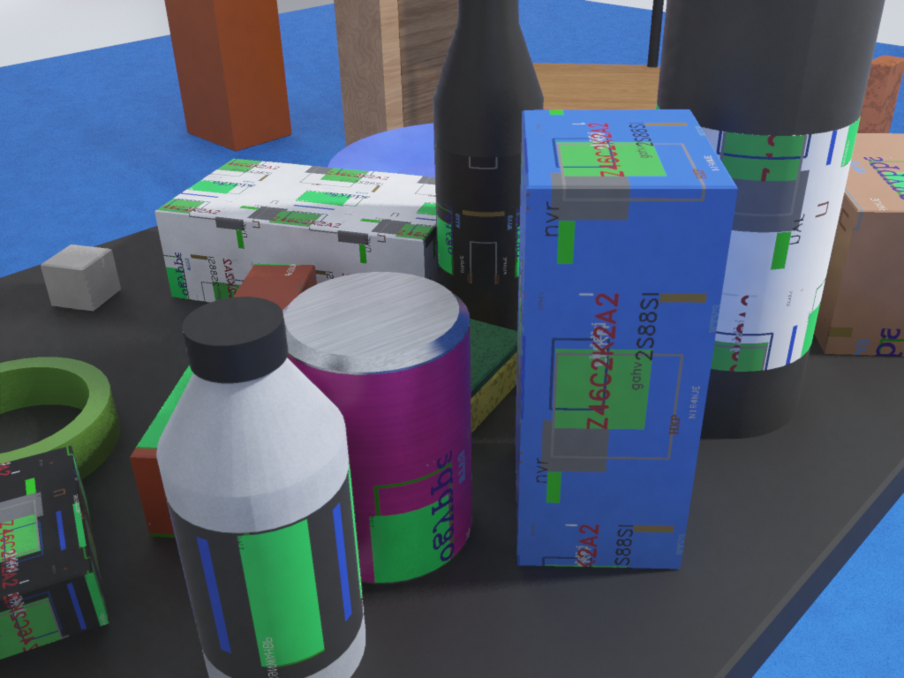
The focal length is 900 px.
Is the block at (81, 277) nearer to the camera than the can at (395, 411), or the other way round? The can
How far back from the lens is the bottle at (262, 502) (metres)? 0.269 metres
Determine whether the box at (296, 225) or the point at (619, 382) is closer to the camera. The point at (619, 382)
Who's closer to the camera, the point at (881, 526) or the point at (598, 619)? The point at (598, 619)
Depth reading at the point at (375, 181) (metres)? 0.593 metres
